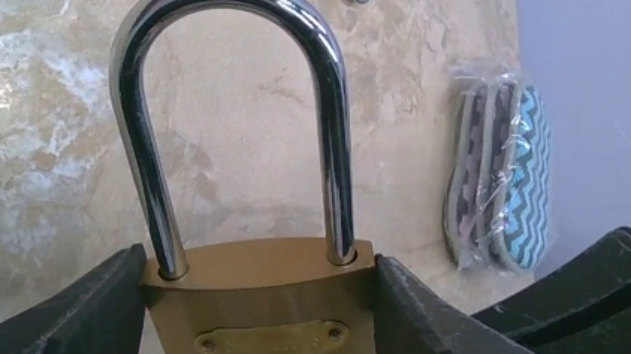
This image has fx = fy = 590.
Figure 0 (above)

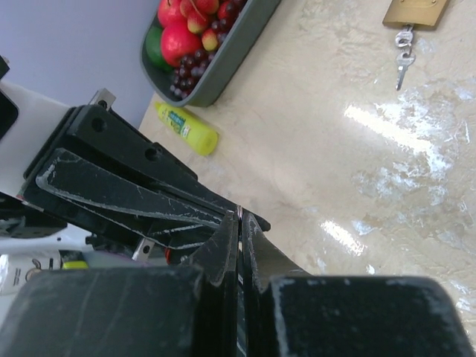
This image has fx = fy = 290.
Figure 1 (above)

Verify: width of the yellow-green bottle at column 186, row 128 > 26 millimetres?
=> yep
